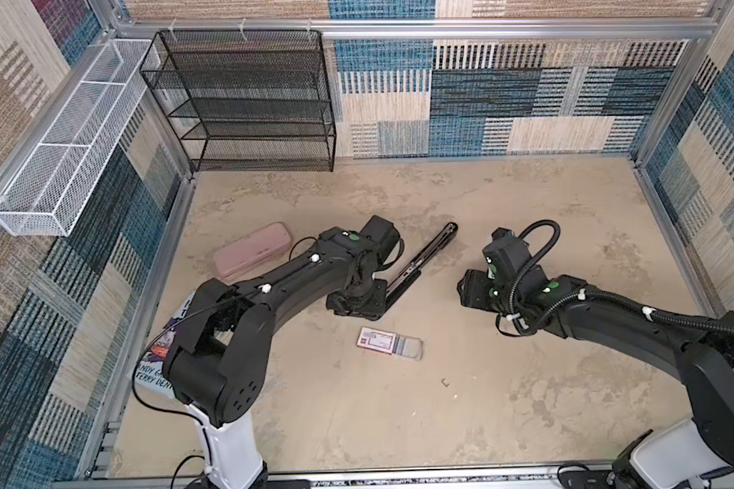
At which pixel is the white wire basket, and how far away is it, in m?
(51, 191), 0.718 m
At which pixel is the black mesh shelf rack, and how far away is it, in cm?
(237, 100), 112.5 cm
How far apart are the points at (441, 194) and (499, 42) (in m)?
0.374
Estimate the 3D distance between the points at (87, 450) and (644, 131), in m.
1.404
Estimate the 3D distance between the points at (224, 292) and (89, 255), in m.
0.531
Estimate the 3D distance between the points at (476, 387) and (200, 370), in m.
0.542
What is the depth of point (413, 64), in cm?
107.1
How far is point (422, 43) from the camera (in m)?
1.034
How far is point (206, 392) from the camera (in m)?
0.479
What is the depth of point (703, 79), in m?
1.039
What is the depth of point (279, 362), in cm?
90.6
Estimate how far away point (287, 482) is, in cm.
76.3
